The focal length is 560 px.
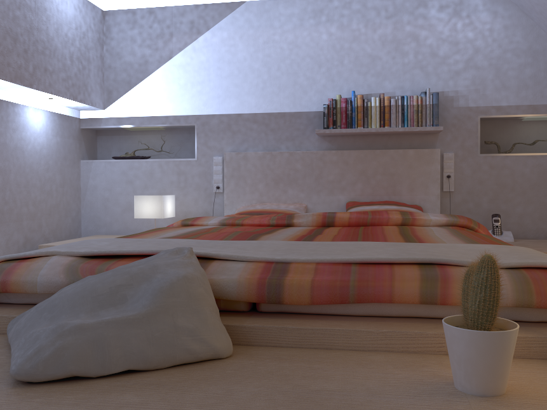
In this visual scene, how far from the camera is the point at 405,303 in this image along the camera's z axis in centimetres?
150

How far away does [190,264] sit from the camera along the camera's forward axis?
1.49m

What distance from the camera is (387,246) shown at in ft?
6.20

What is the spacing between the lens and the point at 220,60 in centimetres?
453

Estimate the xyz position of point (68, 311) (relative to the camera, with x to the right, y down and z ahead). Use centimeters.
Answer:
(-48, 25, 133)

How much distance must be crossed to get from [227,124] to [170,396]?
360 cm

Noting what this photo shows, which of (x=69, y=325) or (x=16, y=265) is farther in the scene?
(x=16, y=265)

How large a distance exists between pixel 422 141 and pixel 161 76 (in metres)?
2.16

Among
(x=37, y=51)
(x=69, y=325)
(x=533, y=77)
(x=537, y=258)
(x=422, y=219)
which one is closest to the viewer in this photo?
(x=69, y=325)

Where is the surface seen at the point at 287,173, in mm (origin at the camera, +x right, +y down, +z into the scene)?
(108, -244, 4363)

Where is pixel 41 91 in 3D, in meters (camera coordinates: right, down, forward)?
(-1.58, -0.77, 3.80)

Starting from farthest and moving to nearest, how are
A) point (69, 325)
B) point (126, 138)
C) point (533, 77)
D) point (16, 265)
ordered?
point (126, 138) → point (533, 77) → point (16, 265) → point (69, 325)

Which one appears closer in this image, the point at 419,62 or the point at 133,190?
the point at 419,62

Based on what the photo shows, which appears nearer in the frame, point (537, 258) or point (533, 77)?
point (537, 258)

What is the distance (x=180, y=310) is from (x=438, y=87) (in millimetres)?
3469

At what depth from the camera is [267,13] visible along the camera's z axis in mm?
4458

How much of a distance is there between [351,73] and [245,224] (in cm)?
169

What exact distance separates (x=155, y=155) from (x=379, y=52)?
2.09 meters

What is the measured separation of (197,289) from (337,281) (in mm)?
374

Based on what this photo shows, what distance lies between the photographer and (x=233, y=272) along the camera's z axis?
158 cm

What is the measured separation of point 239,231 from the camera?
99.0 inches

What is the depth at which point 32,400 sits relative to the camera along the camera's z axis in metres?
1.07

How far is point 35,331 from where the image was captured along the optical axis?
1.24 meters
